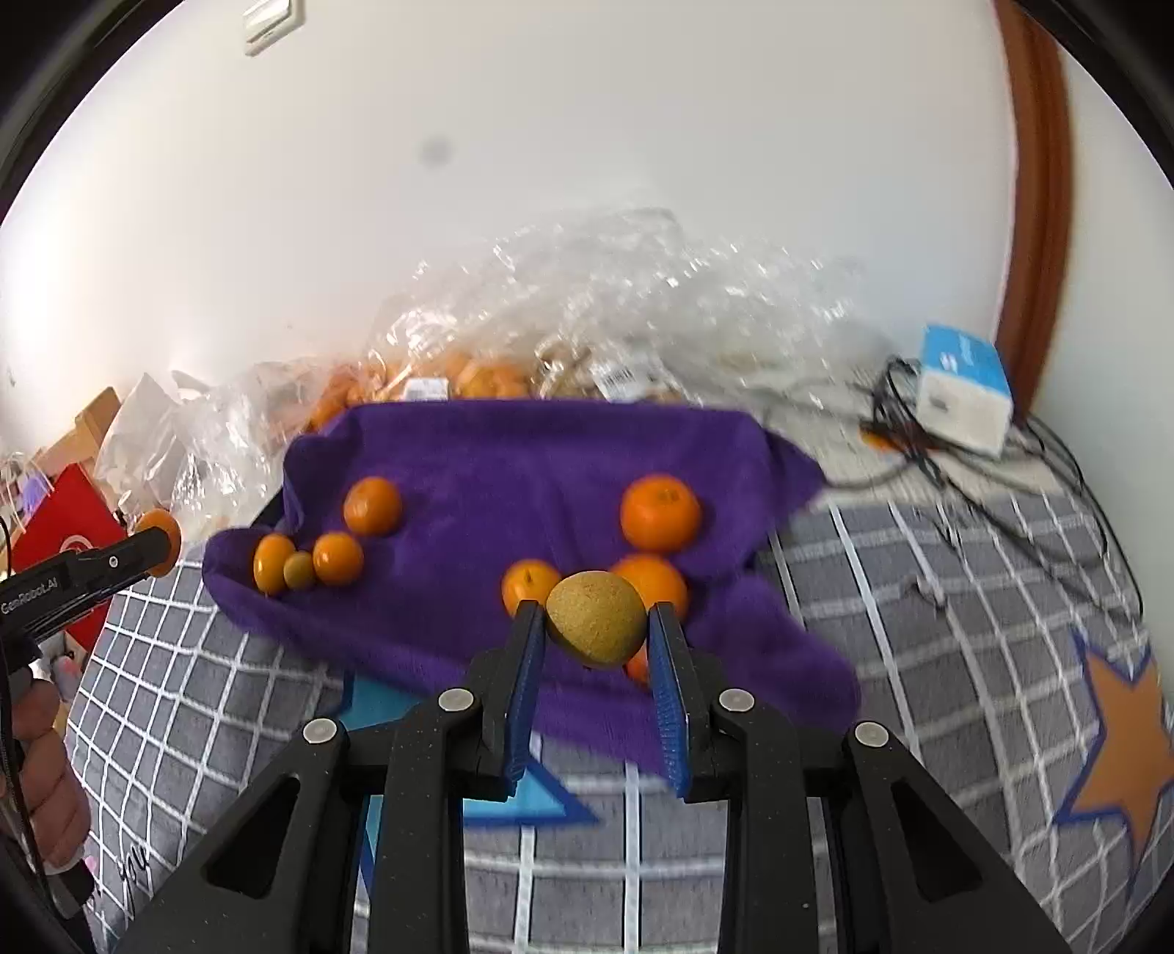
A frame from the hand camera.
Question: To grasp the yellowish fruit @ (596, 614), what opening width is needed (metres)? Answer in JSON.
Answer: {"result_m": 0.027}

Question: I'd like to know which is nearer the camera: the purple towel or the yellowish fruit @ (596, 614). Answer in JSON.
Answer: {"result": "yellowish fruit"}

